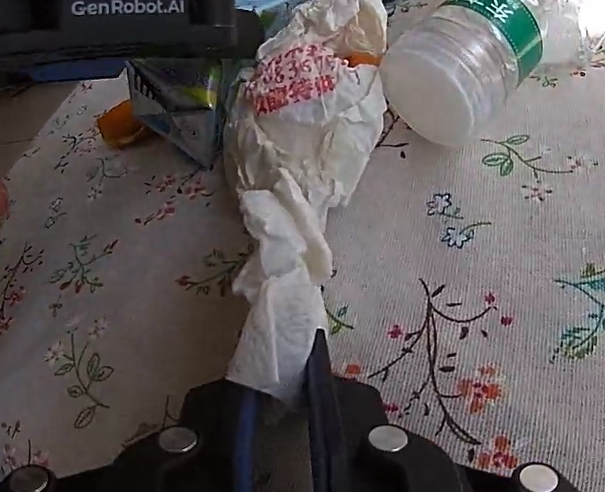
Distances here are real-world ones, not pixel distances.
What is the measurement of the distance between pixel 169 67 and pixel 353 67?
66 mm

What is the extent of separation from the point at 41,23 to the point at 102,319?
0.369 feet

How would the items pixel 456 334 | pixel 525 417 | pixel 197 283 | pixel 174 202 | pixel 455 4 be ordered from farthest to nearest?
pixel 174 202
pixel 197 283
pixel 455 4
pixel 456 334
pixel 525 417

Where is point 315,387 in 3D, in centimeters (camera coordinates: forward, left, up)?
(9.4, -0.3, -2.8)

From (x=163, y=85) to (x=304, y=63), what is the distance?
0.055 meters

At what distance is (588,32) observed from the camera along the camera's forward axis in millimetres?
171

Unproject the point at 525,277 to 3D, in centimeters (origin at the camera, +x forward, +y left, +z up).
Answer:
(11.9, -6.0, -0.9)

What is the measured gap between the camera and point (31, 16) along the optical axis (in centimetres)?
7.8

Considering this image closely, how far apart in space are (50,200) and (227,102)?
0.444 ft

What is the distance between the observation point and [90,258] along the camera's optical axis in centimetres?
19.2

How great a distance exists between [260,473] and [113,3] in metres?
0.114

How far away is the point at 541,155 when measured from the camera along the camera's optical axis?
5.61 inches

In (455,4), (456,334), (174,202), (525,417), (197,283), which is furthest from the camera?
(174,202)

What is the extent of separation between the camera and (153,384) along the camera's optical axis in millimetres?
139

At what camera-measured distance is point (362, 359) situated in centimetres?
12.2

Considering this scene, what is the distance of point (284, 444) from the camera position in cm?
11.4

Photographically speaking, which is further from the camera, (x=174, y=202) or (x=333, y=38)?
(x=174, y=202)

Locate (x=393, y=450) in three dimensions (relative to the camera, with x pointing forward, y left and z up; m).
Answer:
(0.075, -0.015, -0.034)

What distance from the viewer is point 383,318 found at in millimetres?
128

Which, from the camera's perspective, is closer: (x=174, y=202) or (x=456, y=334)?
(x=456, y=334)

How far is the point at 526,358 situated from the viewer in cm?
10.5

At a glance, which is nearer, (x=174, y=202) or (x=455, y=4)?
(x=455, y=4)

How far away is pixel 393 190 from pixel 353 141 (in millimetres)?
24
